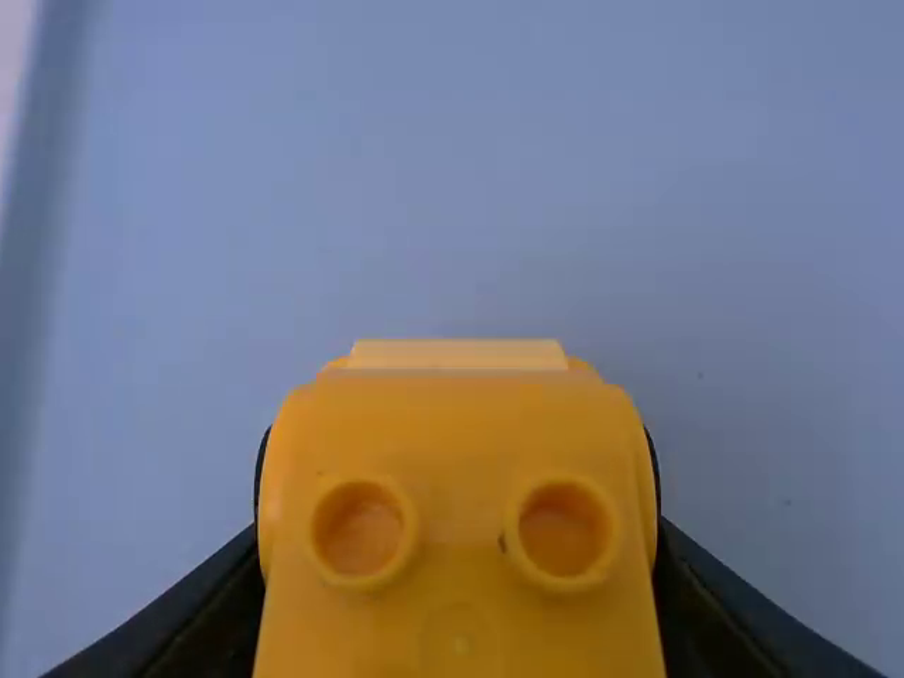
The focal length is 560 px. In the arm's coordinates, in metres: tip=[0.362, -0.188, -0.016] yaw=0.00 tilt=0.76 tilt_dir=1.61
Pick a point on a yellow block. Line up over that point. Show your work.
Yellow block: at (459, 452)
Going straight down, the gripper lands at: (457, 548)
Offset right in the image ≈ 0.001 m
Offset up in the image ≈ 0.012 m
Image right, in the arm's axes = (cos(yaw), sin(yaw)) = (cos(0.00), sin(0.00)) = (1.000, 0.000)
Image up, in the arm's axes = (-sin(yaw), cos(yaw)) = (0.000, 1.000)
Move = offset right × image right + offset up × image up = 0.001 × (1.000, 0.000) + 0.012 × (0.000, 1.000) = (0.001, 0.012) m
Goal = tip + move = (0.362, -0.188) + (0.001, 0.012) = (0.363, -0.176) m
Distance to move = √(0.001² + 0.012²) = 0.012 m
Lined up before the move (within 0.02 m)? 0.012 < 0.02, so yes
